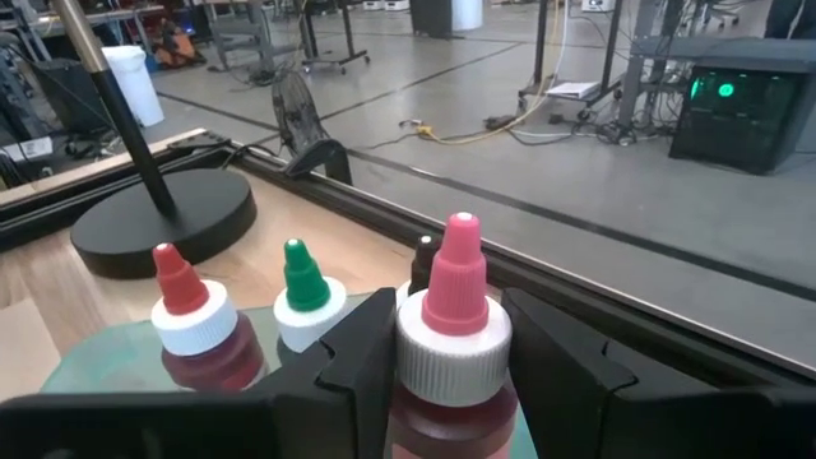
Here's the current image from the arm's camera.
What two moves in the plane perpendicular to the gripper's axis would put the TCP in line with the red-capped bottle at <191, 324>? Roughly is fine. 0.09 meters to the left, 0.03 meters down
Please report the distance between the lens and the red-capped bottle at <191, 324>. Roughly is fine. ~0.15 meters
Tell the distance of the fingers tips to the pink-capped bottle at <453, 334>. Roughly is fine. ~0.02 meters
